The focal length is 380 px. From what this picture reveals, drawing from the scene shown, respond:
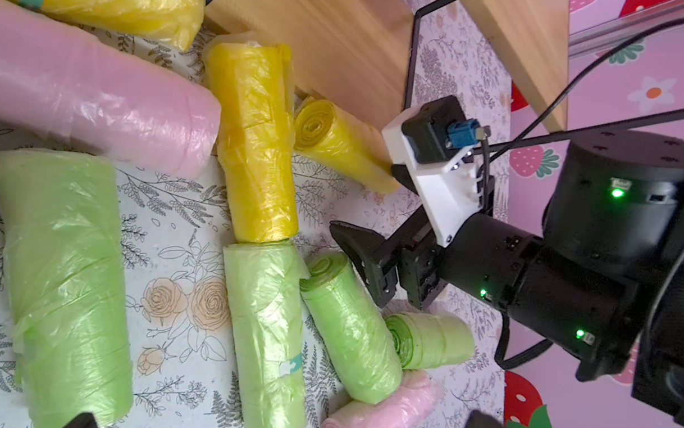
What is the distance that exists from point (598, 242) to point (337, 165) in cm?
19.9

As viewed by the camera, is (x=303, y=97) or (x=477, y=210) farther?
(x=303, y=97)

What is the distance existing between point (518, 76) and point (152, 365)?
1.054 ft

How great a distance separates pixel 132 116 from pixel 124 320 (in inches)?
4.25

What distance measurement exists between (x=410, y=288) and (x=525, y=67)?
0.17 metres

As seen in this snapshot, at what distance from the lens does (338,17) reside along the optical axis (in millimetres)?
389

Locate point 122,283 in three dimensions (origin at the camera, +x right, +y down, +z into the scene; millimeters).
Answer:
(-126, 37, 200)

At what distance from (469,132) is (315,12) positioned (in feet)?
0.68

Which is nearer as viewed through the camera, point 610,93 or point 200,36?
point 200,36

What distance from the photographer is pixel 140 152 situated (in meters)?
0.21

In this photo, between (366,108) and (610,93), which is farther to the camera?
(610,93)

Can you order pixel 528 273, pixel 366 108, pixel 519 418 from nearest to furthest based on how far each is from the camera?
pixel 528 273, pixel 366 108, pixel 519 418

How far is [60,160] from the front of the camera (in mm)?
170

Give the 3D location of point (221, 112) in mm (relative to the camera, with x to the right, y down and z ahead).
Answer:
(-88, -68, 260)

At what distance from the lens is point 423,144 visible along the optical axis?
0.818 feet

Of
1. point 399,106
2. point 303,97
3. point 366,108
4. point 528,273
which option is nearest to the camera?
point 528,273

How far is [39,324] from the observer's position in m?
0.16

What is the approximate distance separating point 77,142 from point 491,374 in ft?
2.14

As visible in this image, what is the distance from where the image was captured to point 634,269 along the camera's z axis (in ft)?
0.72

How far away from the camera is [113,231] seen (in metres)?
0.20

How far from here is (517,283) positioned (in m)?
0.27

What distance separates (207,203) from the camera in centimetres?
27.8

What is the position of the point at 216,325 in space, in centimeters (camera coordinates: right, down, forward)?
(-9.8, 8.0, 27.9)
